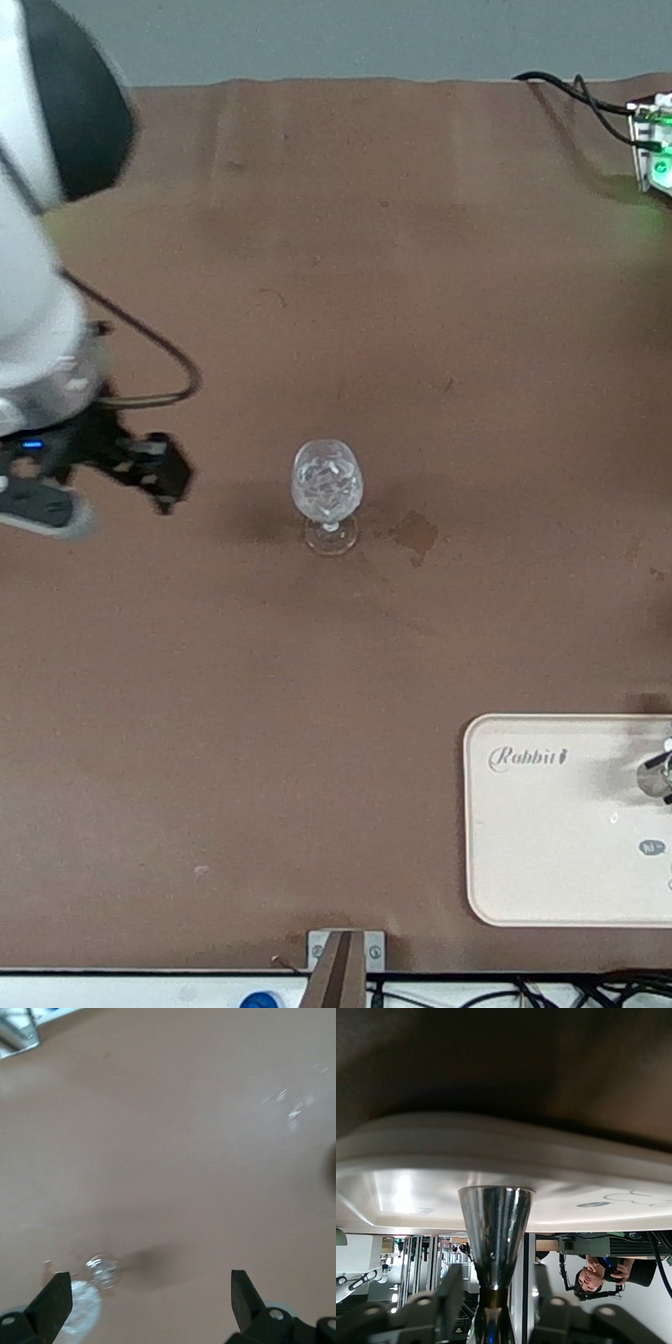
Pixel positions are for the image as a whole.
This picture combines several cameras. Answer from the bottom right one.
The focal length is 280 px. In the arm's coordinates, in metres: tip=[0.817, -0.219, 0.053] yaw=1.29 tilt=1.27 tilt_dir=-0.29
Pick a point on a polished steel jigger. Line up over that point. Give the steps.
Polished steel jigger: pixel (495, 1233)
Spot straight below the gripper: (498, 1209)
Gap right in the picture ≈ 0.003 m
Gap up in the picture ≈ 0.052 m, after correcting for the viewing angle (in raw pixels, the point is below the landing spot)
Picture right, in the arm's axes = (cos(yaw), sin(yaw)) = (cos(1.29), sin(1.29)) = (0.277, 0.961)
Picture up, in the arm's axes = (-sin(yaw), cos(yaw)) = (-0.961, 0.277)
Move = gap right * picture right + gap up * picture up = 0.003 * (0.277, 0.961) + 0.052 * (-0.961, 0.277) = (-0.049, 0.017) m
New position = tip + move = (0.817, -0.219) + (-0.049, 0.017) = (0.768, -0.202) m
Length of the move = sqrt((-0.049)^2 + 0.017^2) = 0.052 m
Lined up before the move (within 0.02 m)? 0.052 >= 0.02, so no
